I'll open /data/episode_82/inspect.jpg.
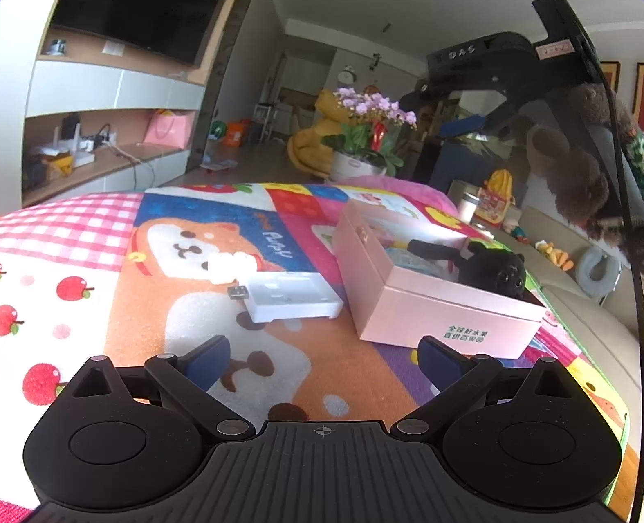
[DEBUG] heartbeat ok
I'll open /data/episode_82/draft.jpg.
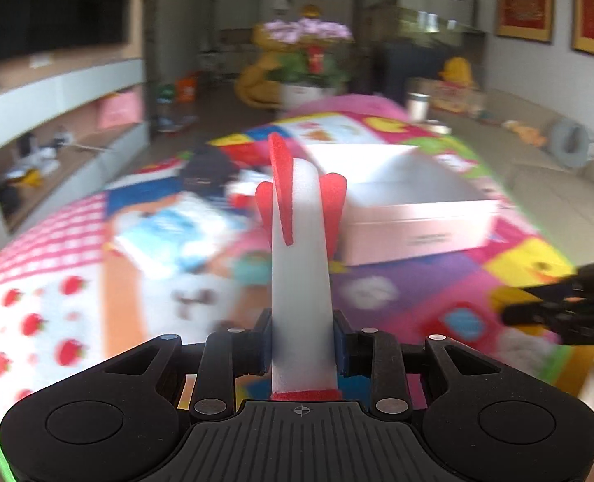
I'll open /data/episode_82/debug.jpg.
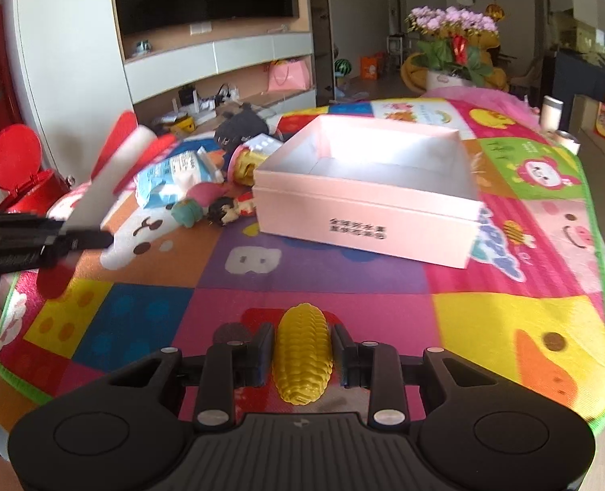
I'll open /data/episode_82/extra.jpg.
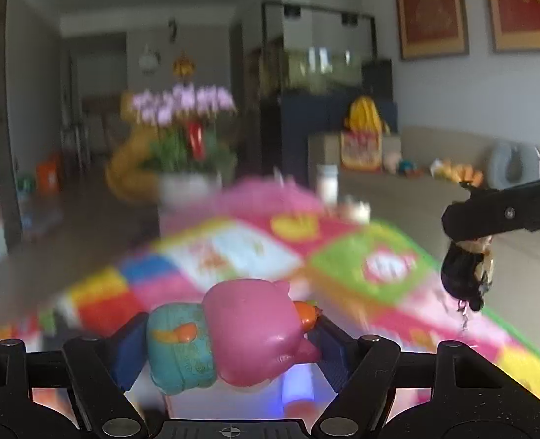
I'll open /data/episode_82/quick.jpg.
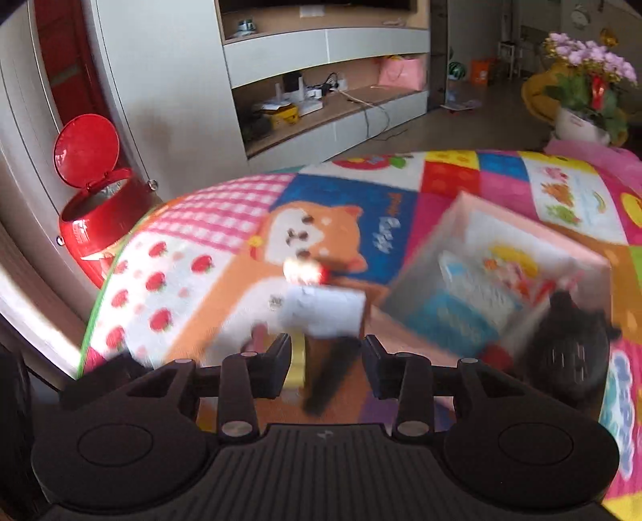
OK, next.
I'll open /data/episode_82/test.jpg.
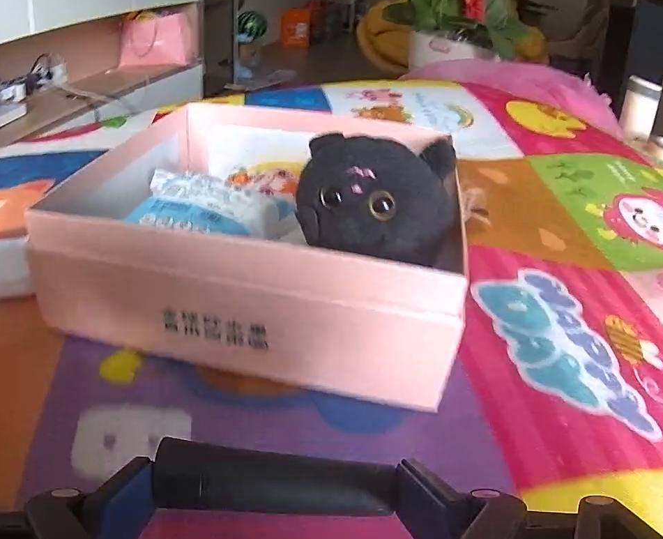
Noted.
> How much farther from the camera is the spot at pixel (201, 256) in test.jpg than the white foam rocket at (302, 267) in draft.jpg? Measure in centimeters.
5.6
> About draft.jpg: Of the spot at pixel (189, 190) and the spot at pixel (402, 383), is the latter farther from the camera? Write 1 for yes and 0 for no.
0
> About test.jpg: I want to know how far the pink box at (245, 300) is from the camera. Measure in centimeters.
20.4
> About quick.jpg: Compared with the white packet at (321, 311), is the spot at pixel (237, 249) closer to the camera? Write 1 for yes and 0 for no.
0
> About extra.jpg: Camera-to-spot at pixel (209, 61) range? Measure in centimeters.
517.0
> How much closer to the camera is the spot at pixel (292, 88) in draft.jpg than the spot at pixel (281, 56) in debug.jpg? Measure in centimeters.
58.0
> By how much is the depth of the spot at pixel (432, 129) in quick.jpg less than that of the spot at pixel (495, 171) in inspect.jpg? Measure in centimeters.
31.0
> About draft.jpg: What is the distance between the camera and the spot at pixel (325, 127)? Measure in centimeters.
71.1
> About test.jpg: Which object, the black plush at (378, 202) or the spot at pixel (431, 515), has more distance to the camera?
black plush at (378, 202)
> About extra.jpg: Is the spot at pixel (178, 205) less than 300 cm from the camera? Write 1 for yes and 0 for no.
1
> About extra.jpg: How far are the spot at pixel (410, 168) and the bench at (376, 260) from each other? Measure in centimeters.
142.6
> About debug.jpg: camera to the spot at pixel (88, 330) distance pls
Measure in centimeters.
21.1
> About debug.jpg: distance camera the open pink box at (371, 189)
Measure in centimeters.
22.8
